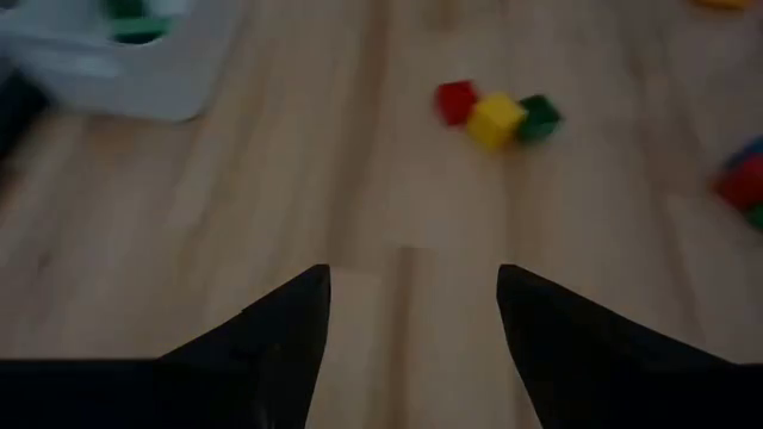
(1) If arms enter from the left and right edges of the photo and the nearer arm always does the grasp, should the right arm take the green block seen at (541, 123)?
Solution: yes
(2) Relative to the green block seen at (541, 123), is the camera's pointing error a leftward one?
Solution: yes
